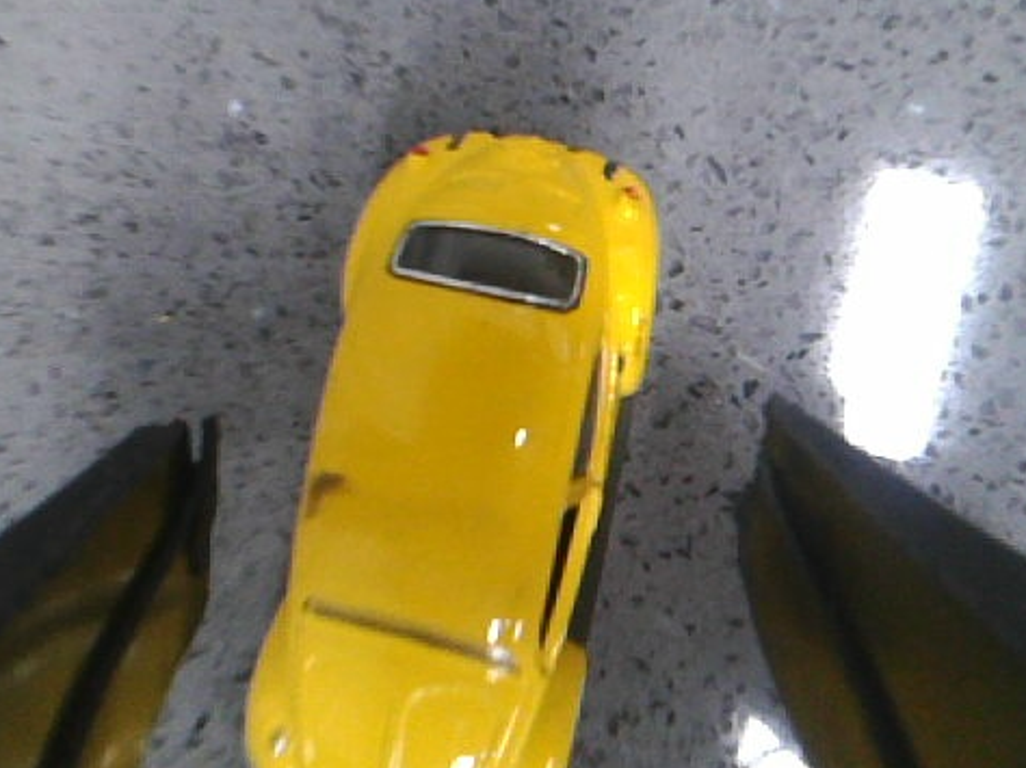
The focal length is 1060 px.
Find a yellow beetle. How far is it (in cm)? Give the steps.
Location: (423, 667)
Endpoints: (313, 452), (608, 511)
Size in the image = √((608 − 313)² + (511 − 452)²) = 301 px
Actual size ≈ 4.1 cm
Depth = focal length × actual size / size in the image = 1060 × 4.1 / 301 = 14.4 cm
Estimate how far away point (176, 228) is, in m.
0.183
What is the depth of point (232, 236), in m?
0.181
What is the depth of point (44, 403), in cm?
18.5
